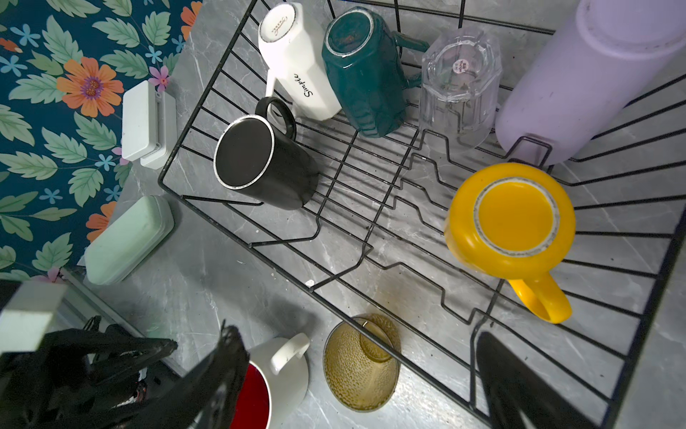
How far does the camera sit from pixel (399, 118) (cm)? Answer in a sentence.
The depth of pixel (399, 118) is 29.3cm.

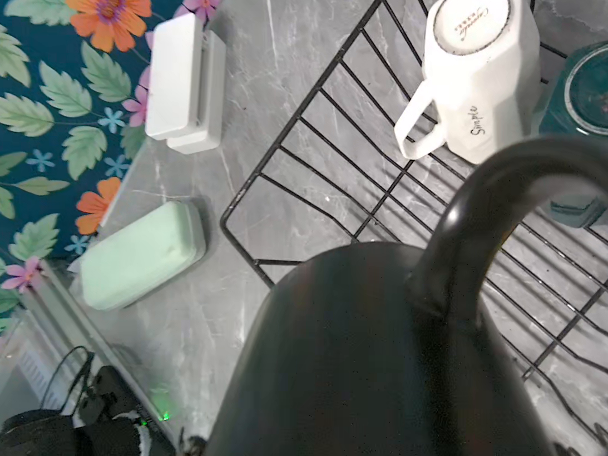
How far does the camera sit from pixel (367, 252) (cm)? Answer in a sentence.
The depth of pixel (367, 252) is 9.9cm.

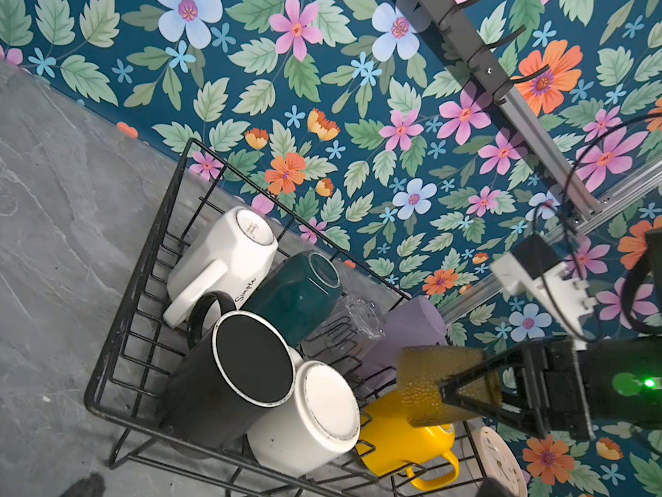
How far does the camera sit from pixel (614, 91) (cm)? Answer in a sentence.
The depth of pixel (614, 91) is 72.9cm.

